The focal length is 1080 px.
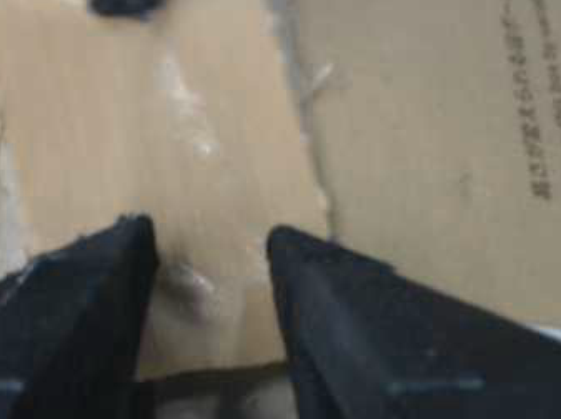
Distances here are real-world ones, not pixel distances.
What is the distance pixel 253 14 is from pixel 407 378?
113 mm

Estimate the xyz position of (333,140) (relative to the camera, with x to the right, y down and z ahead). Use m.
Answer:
(0.010, -0.013, 0.197)

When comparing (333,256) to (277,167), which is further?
(277,167)

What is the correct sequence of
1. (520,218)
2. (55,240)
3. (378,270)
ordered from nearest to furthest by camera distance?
(378,270)
(55,240)
(520,218)

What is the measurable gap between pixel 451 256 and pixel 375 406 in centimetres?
9.0

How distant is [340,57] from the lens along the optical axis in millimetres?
206

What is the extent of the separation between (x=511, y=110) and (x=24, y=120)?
93mm

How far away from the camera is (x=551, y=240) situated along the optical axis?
0.657ft

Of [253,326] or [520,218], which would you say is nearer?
[253,326]

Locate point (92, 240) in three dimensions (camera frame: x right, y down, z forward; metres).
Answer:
(-0.026, 0.004, 0.149)

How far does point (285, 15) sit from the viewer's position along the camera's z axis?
0.205m

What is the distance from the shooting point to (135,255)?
0.152m

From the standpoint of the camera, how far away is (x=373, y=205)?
193 mm

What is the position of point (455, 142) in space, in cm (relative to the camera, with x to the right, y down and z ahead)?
(3.3, -1.3, 20.5)

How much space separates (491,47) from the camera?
219 millimetres

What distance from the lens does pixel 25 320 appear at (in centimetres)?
11.5

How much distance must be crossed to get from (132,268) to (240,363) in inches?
1.18

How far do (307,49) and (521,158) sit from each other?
4.6 centimetres

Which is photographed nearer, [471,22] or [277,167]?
[277,167]

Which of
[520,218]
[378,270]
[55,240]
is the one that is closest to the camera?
[378,270]

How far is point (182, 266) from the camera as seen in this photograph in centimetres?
17.6

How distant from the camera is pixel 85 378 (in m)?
0.120
